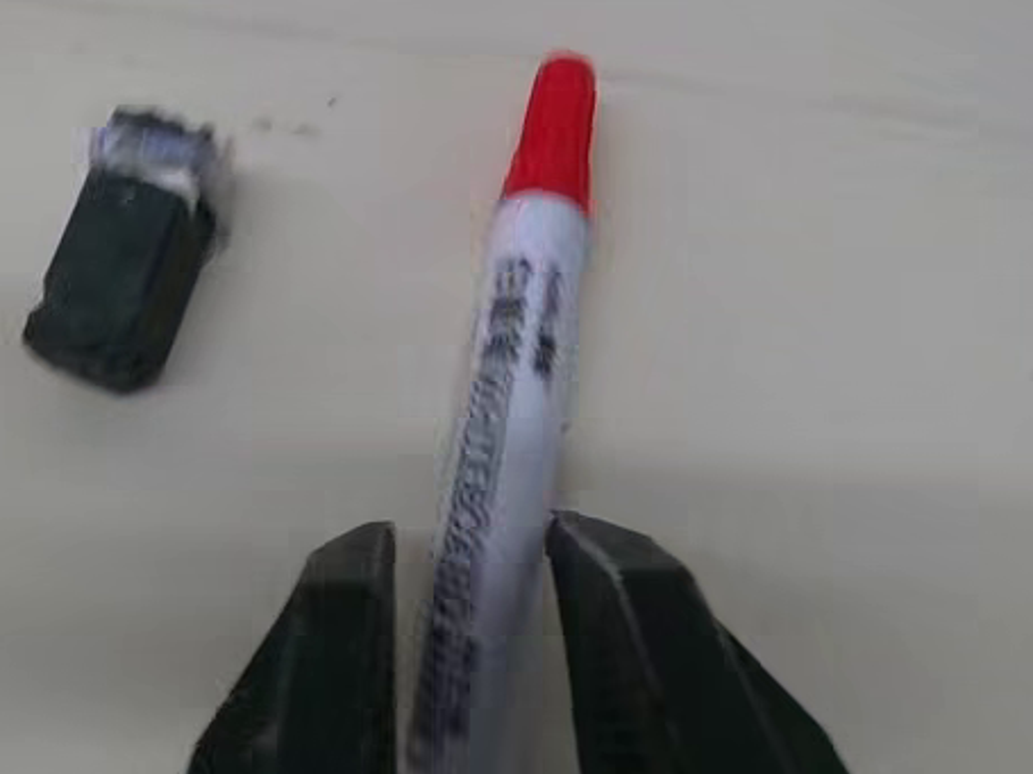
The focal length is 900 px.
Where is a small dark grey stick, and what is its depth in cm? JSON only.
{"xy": [123, 257], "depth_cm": 12.3}
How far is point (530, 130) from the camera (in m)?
0.139
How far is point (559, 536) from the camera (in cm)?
9.4
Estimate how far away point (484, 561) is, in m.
0.101
